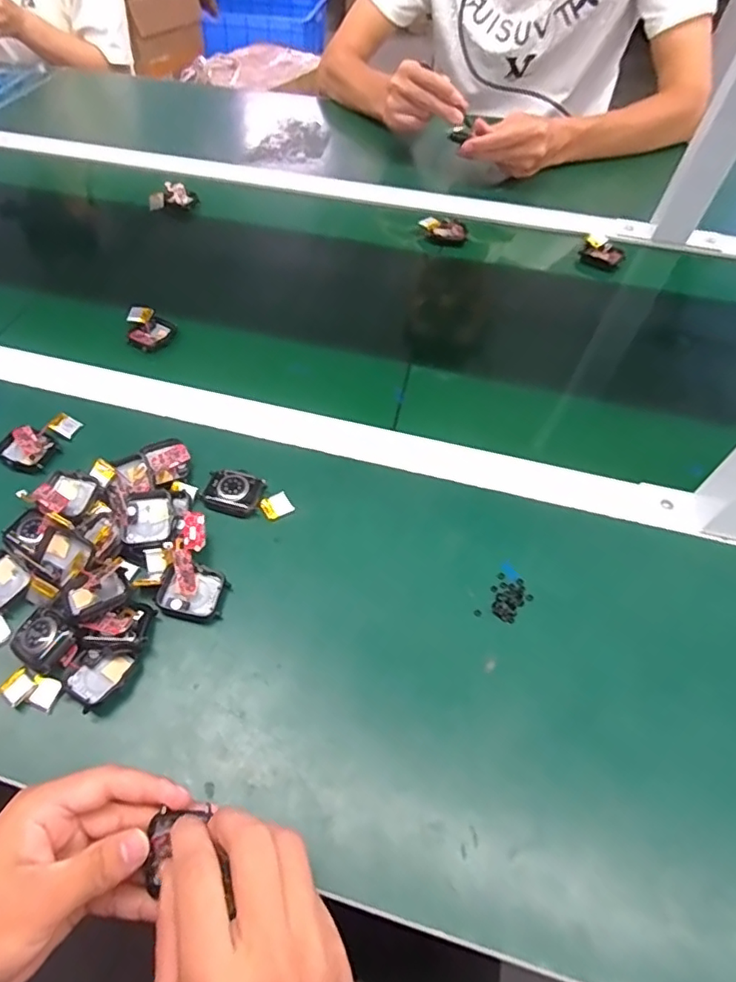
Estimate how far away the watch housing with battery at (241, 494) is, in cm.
45.7
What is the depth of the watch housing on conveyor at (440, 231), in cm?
70.4
